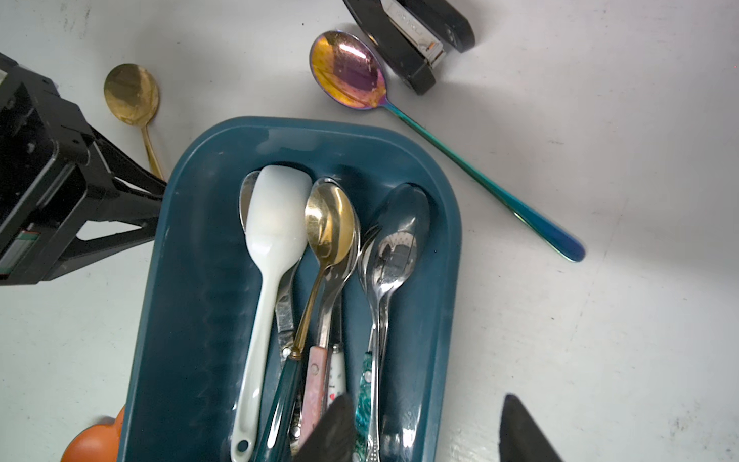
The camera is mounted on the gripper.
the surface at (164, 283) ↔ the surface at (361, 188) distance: 12.5 cm
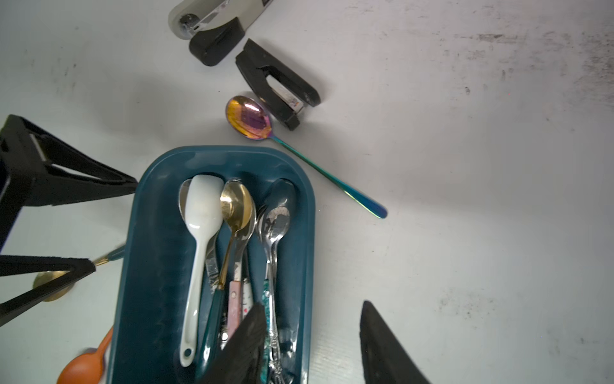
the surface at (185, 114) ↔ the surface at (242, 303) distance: 21.9 cm
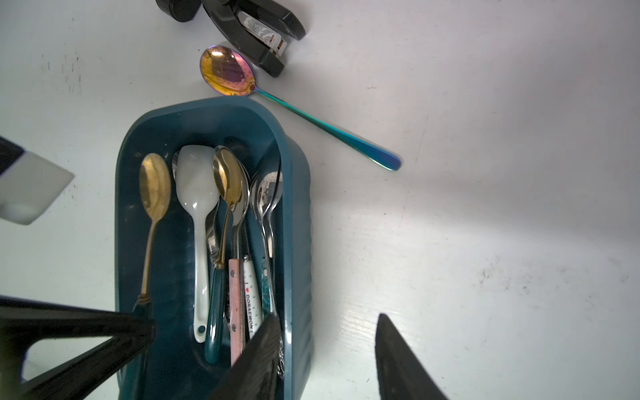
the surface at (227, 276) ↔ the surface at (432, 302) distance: 18.3 cm
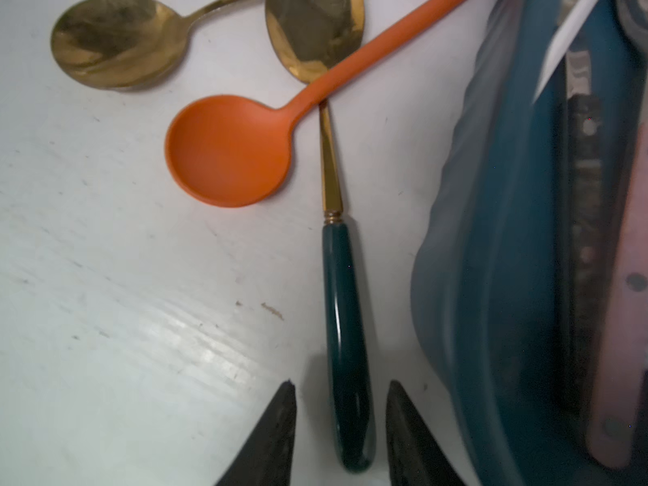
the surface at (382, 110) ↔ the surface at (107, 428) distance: 15.9 cm
